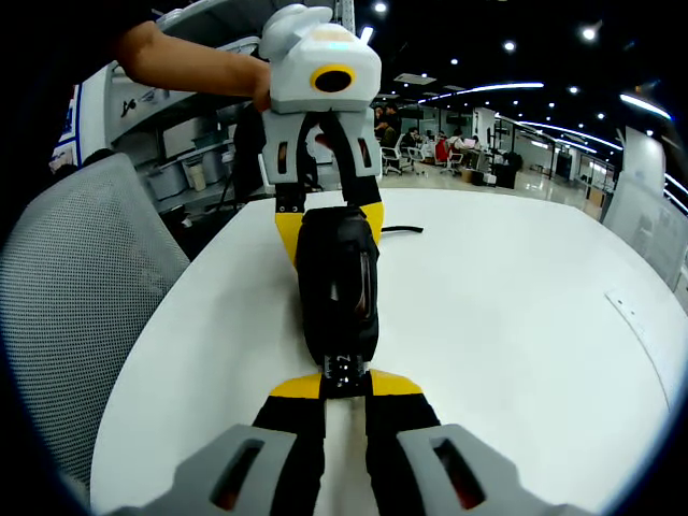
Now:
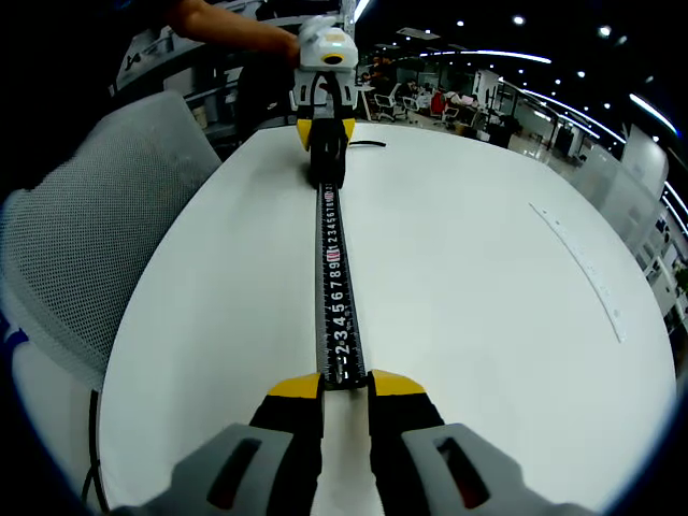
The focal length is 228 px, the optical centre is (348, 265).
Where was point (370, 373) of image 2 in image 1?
on the gripper
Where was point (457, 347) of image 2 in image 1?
out of view
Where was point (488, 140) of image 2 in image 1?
[495, 182]
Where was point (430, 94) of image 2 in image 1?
[433, 141]
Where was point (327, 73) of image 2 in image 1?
[324, 115]
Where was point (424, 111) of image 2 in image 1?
[428, 160]
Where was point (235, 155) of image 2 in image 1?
[209, 250]
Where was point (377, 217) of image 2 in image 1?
hidden
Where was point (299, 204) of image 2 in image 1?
hidden
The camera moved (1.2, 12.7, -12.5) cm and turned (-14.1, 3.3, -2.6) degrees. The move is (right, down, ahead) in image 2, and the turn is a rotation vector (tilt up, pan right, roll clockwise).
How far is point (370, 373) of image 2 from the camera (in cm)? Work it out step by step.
Same point in image 1: it moves with the camera, so can't triangulate
Depth by eye ~ 10.4 cm
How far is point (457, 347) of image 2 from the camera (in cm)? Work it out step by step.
Same point in image 1: out of view, so can't triangulate
Depth by eye ~ 14.3 cm
